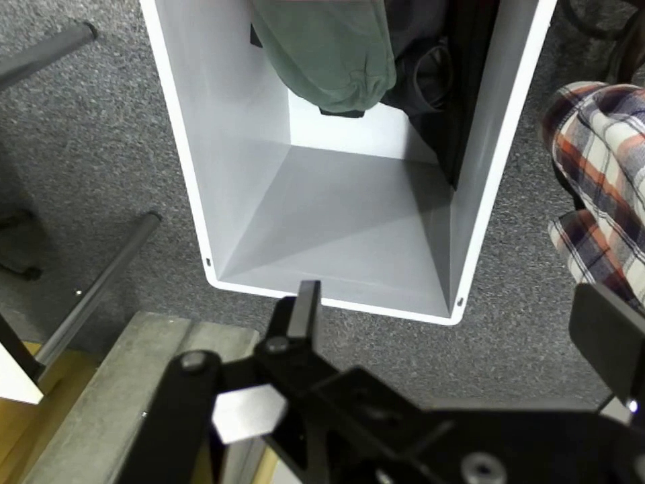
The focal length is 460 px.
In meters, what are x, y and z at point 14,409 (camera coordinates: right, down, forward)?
(-1.483, 0.812, 2.342)

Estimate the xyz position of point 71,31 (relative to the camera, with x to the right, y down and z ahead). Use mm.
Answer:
(-654, -551, 1255)

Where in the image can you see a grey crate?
(335, 208)

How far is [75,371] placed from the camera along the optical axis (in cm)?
249.6

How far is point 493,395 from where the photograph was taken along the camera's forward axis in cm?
204.7

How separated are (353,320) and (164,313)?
0.887 meters

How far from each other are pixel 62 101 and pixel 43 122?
133 millimetres

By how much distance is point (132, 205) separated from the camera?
5.694 feet

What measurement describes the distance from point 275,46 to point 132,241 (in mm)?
1181

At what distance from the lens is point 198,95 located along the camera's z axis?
58.2cm

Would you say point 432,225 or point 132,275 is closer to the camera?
point 432,225

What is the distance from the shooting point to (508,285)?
5.207 feet

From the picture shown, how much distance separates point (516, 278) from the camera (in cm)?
155.7

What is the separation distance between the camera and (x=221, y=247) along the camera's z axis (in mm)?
735

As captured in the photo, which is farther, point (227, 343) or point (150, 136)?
point (227, 343)

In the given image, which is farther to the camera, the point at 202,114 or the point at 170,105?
the point at 202,114

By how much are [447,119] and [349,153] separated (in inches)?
12.57

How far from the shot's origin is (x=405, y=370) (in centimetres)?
206.5
